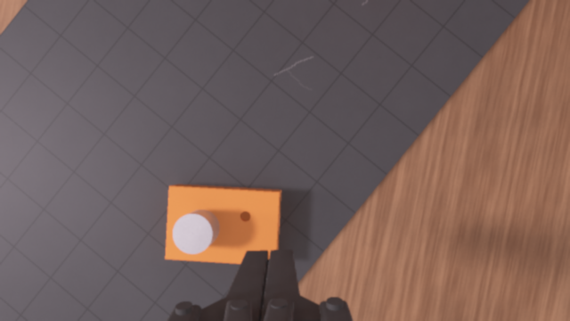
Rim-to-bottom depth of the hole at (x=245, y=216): 0.4 cm
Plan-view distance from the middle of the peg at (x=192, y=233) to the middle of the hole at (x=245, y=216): 2.7 cm
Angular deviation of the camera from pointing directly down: 2°
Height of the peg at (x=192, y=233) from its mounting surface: 1.9 cm
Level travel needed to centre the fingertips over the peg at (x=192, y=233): 4.6 cm
